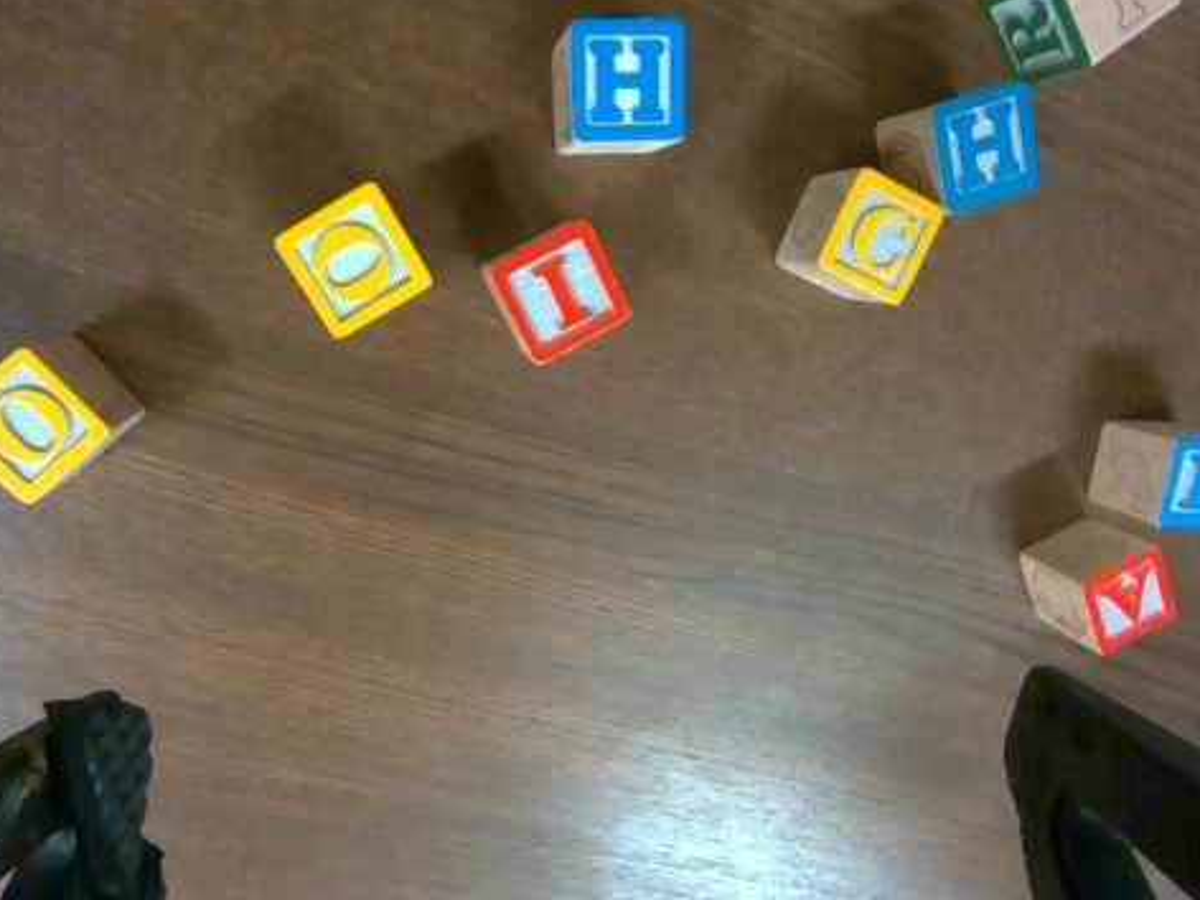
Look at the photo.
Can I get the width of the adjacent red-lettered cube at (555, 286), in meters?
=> Something like 0.03 meters.
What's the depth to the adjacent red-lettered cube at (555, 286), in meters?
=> Around 0.22 meters.
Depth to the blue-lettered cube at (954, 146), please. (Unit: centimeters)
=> I'd estimate 23 centimeters.
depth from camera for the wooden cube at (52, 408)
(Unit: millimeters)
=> Roughly 210 millimeters.
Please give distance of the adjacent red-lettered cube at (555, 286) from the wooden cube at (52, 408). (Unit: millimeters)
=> I'd say 134 millimeters.
